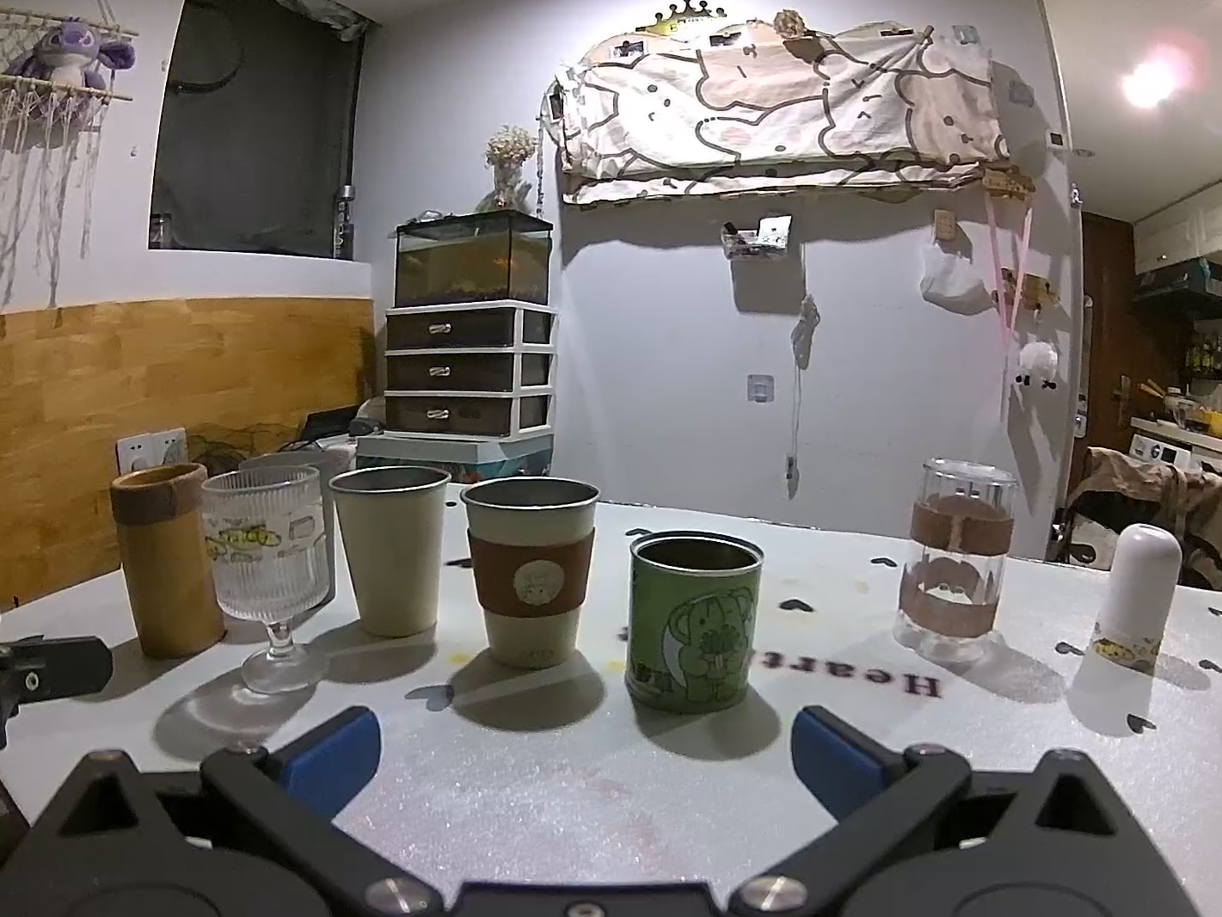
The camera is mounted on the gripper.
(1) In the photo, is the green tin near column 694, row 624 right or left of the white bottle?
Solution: Left
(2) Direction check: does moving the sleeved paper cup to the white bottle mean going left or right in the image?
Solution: Right
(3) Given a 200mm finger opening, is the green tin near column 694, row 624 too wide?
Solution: No
